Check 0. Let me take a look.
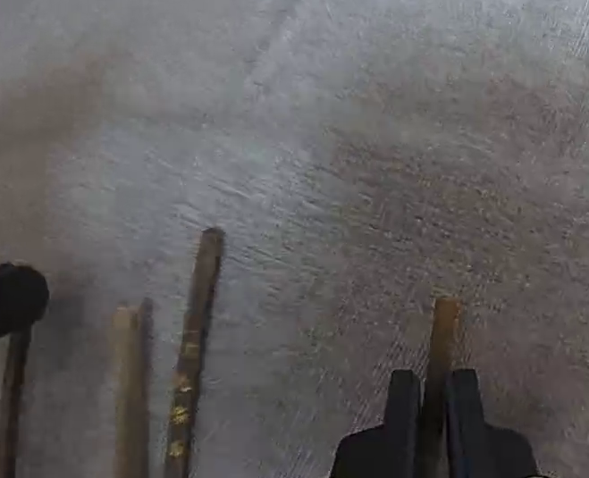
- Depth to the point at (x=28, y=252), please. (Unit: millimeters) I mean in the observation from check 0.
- approximately 210 mm
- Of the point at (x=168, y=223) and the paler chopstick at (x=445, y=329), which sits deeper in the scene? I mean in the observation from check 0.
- the point at (x=168, y=223)
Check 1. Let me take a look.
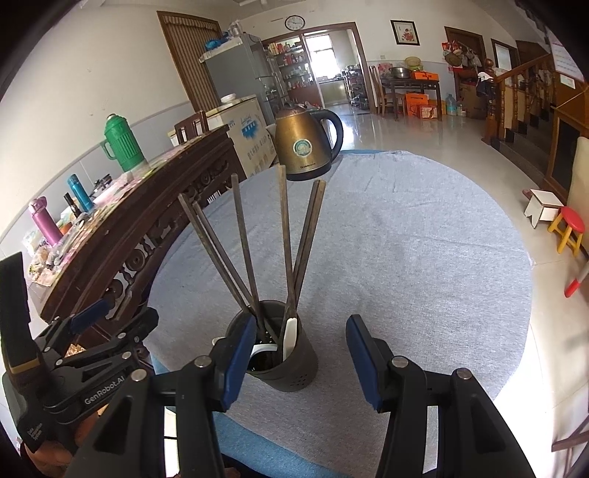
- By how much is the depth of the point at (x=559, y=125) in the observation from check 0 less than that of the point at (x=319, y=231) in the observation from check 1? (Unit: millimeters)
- 300 mm
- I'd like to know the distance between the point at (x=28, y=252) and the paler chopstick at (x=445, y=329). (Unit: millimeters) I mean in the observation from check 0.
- approximately 168 mm
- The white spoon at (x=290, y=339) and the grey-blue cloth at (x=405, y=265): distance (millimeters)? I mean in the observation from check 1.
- approximately 241 mm
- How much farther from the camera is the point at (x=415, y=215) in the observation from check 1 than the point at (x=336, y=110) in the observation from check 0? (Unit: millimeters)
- 232 mm
